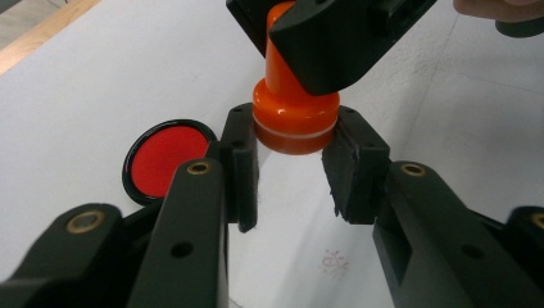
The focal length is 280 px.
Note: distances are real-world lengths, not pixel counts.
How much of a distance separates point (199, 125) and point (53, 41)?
252mm

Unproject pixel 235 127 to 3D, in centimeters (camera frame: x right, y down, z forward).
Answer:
(-1.2, -0.9, 9.6)

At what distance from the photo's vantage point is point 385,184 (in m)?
0.081

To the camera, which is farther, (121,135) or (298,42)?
(121,135)

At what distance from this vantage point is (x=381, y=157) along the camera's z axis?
3.24 inches

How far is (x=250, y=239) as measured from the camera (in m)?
0.163

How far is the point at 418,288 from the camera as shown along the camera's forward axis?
59mm

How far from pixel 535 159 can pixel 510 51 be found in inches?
3.74

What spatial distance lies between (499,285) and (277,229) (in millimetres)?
125

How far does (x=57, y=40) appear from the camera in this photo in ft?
1.026

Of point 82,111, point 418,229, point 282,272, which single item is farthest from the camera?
point 82,111

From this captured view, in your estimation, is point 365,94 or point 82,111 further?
point 82,111

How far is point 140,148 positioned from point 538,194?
0.803 feet

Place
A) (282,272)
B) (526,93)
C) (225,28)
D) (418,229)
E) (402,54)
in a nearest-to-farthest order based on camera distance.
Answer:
(418,229), (282,272), (526,93), (402,54), (225,28)

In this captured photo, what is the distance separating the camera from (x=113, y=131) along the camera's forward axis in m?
0.225

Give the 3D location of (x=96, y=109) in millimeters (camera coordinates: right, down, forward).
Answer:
(-152, -38, 242)

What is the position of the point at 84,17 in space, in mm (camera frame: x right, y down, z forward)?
(-224, -164, 331)

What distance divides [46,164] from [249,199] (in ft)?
0.708

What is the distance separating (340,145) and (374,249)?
0.273 ft

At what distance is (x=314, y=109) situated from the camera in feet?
0.299

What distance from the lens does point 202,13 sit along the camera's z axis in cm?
29.6

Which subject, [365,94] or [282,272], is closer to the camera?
[282,272]

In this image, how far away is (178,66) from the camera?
0.256m
